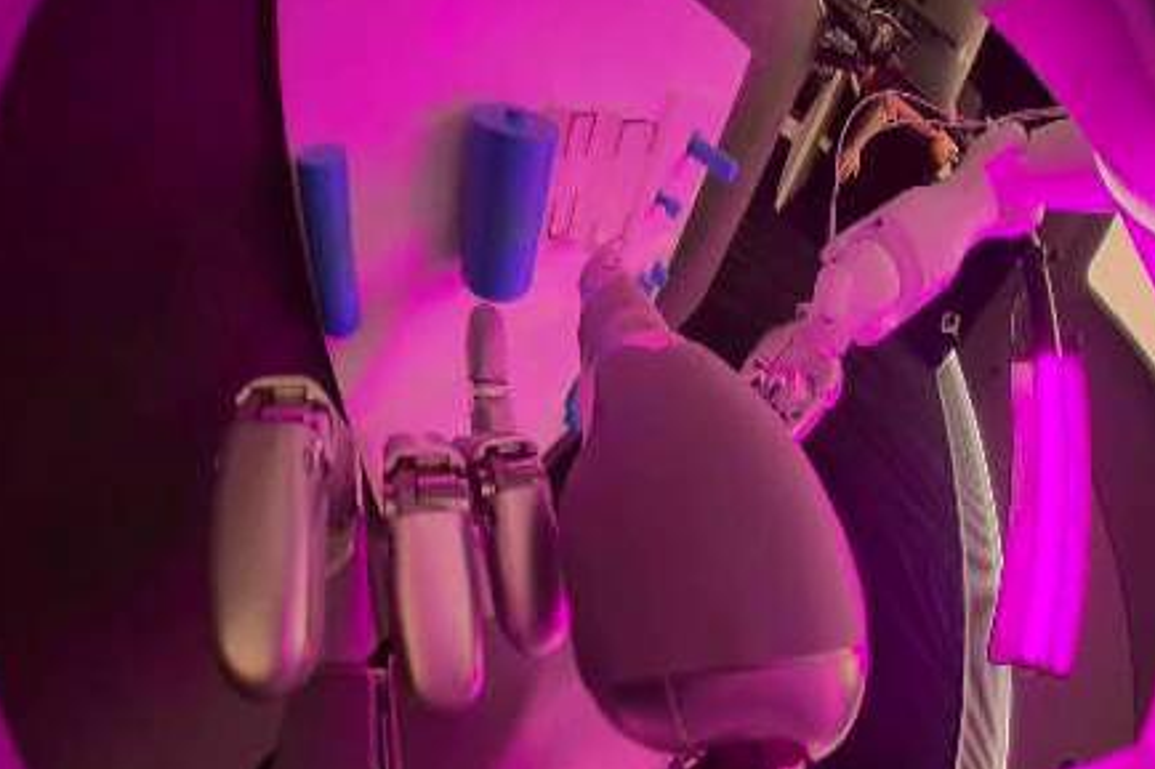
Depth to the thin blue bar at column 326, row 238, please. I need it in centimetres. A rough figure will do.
9
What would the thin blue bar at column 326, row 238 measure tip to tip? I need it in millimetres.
52
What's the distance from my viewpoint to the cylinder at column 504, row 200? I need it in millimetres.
118
